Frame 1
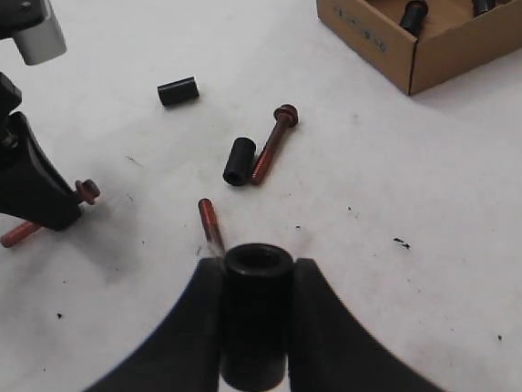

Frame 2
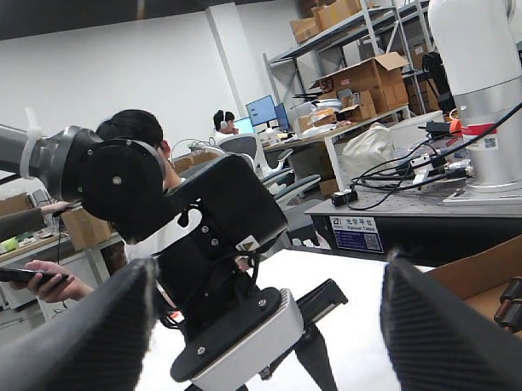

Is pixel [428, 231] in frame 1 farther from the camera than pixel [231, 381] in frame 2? Yes.
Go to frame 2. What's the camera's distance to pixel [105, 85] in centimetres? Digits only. 379.0
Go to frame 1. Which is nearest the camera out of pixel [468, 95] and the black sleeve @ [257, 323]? black sleeve @ [257, 323]
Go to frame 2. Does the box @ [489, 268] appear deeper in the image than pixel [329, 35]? No.
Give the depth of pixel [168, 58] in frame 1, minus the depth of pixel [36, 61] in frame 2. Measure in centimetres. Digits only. -308.4
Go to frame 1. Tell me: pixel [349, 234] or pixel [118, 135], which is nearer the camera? pixel [349, 234]
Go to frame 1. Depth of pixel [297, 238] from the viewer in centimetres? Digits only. 28.8
